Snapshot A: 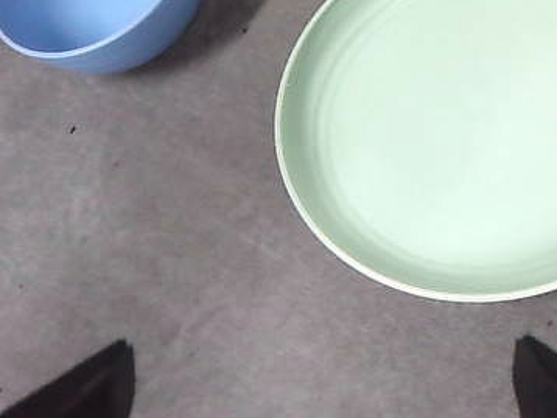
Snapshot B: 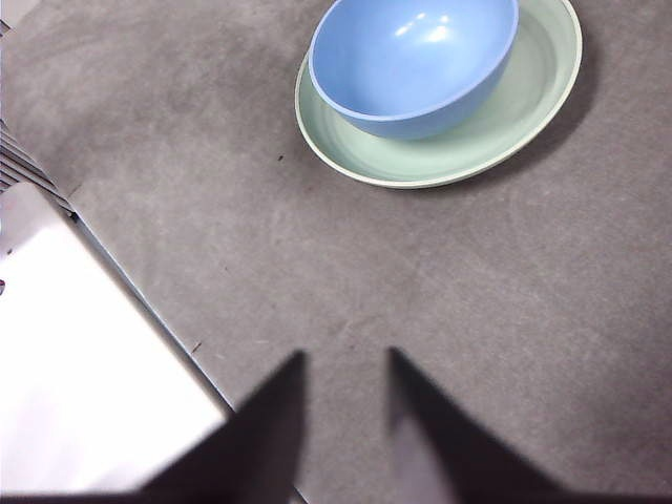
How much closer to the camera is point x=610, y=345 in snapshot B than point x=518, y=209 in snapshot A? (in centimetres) 7.3 cm
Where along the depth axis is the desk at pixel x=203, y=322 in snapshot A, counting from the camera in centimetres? roughly 36.4 cm
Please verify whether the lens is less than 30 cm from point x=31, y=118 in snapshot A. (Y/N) N
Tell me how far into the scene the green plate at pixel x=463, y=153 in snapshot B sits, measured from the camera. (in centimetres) roughly 31.8 cm
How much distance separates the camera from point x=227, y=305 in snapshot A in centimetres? roughly 36.3 cm
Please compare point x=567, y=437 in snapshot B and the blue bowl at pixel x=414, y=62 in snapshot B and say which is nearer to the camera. point x=567, y=437 in snapshot B
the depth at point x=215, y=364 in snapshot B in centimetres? roughly 32.2 cm
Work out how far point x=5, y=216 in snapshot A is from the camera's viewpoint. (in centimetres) roughly 43.3 cm
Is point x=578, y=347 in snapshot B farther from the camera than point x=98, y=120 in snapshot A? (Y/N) N
